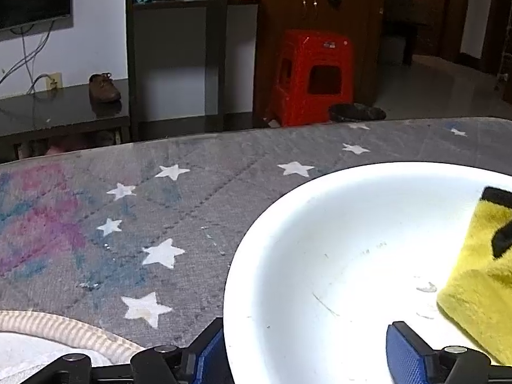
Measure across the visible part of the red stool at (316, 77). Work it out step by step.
Actual span ≈ 39.5 cm
Edge pixels: (275, 77), (353, 77)
Span in the image = 353 - 275 = 78 px
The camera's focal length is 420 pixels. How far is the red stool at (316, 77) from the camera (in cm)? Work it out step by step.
Distance from the camera = focal length * actual span / span in the image = 420 * 39.5 / 78 = 212.7 cm
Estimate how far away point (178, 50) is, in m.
1.907
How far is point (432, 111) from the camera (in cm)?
283.7
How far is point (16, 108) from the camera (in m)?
1.521
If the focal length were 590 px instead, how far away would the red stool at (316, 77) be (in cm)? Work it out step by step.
Distance from the camera = focal length * actual span / span in the image = 590 * 39.5 / 78 = 298.8 cm
